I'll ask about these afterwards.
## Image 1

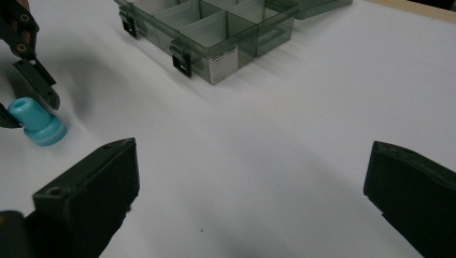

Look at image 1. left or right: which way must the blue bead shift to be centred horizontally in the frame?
Right.
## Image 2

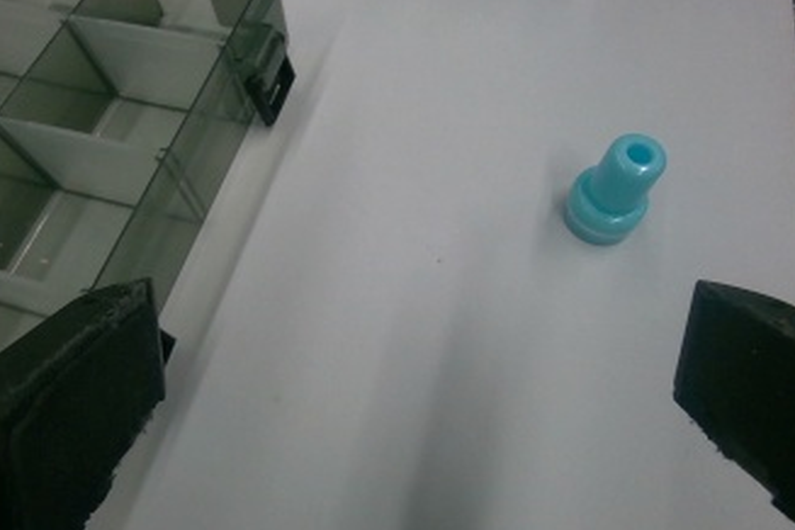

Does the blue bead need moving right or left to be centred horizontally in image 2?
Left.
